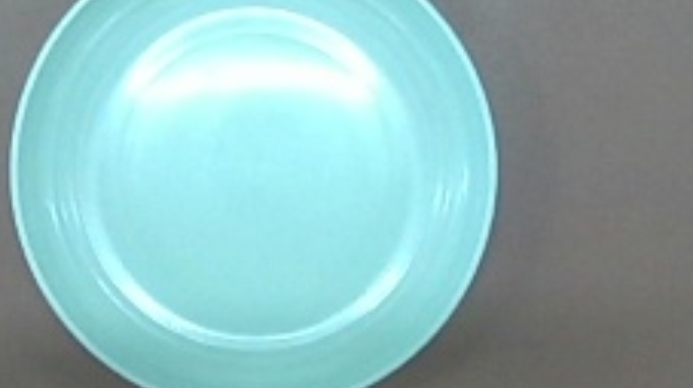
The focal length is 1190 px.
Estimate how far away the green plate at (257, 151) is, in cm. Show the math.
True size: about 19.8 cm
Edge pixels: (13, 171), (496, 171)
Apparent size = 496 - 13 = 483 px
Distance from the camera = focal length * true size / apparent size = 1190 * 19.8 / 483 = 48.8 cm
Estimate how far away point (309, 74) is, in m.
0.498
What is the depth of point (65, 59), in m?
0.481
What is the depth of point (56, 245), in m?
0.489
